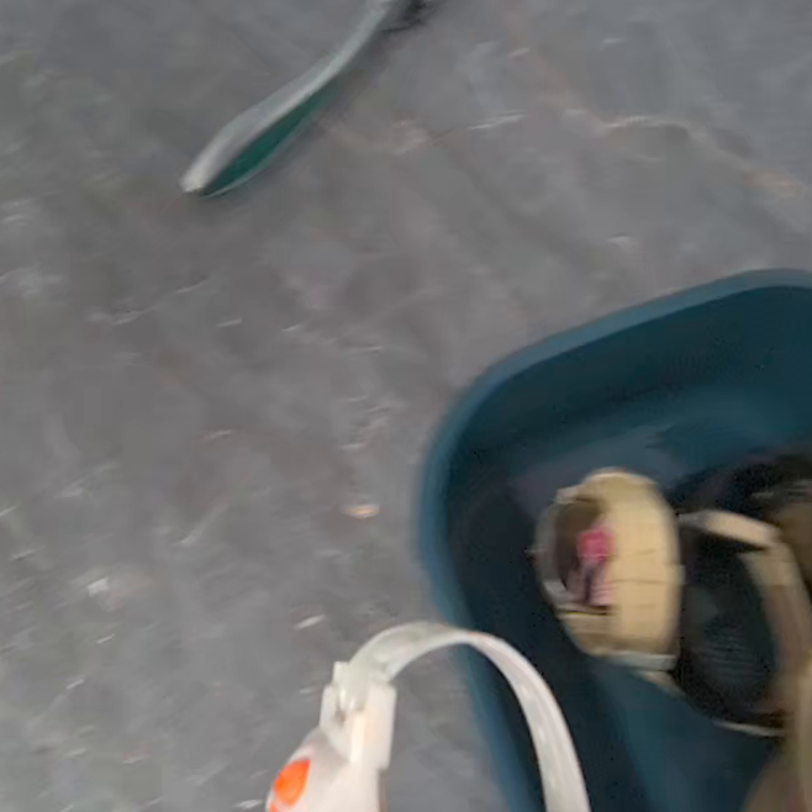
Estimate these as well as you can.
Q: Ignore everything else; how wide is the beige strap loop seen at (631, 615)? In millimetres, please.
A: 43
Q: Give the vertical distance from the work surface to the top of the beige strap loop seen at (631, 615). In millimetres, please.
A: 55
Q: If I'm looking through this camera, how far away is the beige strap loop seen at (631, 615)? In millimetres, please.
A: 226
